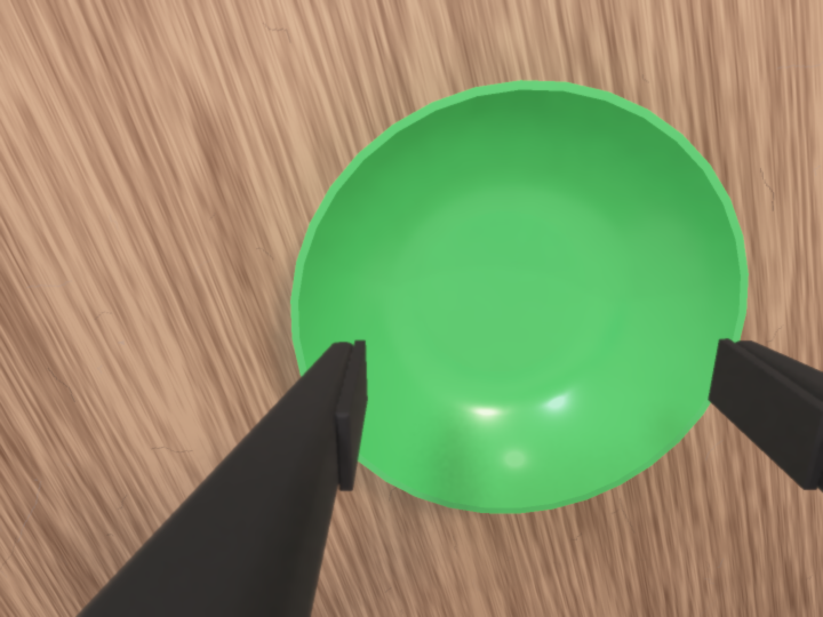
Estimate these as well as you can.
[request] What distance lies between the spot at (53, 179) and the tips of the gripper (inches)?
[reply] About 9.1 inches.
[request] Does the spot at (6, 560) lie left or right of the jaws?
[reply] Left.
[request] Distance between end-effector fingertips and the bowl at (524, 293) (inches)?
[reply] About 5.7 inches.
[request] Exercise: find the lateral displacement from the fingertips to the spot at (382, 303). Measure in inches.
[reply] Left by 1.6 inches.
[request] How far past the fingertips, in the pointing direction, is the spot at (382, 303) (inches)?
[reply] About 5.3 inches.
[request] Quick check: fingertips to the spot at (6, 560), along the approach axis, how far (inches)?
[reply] About 5.5 inches.
